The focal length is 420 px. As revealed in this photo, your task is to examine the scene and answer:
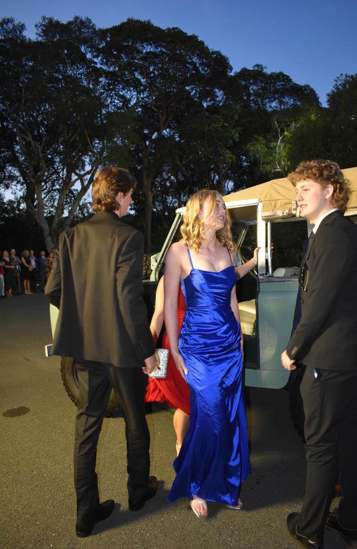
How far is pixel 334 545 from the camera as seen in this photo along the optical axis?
2352mm

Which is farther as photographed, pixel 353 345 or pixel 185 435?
pixel 185 435

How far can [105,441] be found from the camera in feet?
12.1

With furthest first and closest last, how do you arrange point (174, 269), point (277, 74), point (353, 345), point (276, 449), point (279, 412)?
point (277, 74) > point (279, 412) > point (276, 449) > point (174, 269) > point (353, 345)

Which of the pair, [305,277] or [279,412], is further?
[279,412]

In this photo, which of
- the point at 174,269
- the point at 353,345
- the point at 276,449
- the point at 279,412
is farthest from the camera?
the point at 279,412

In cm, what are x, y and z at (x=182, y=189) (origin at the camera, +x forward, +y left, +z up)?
(3603, -35, 731)

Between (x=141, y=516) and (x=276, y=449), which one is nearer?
(x=141, y=516)

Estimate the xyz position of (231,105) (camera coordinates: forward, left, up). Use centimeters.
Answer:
(2886, -366, 1166)

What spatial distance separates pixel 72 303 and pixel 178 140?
28.3 metres

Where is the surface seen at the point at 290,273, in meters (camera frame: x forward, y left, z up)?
(3.79, -1.02, 0.01)

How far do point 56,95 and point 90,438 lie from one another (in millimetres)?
26748

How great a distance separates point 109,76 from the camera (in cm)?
2917

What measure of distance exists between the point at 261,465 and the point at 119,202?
2.30 meters

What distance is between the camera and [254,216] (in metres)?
4.81

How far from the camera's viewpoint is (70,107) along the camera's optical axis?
25484 millimetres

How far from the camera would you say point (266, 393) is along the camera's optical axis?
4836mm

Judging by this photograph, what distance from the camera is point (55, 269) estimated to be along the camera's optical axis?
8.15 ft

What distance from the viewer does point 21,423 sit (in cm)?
410

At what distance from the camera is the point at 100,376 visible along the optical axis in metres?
2.46

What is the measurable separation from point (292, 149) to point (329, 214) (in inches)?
604

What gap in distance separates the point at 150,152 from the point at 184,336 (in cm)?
2871

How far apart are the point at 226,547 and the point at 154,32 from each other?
31571mm
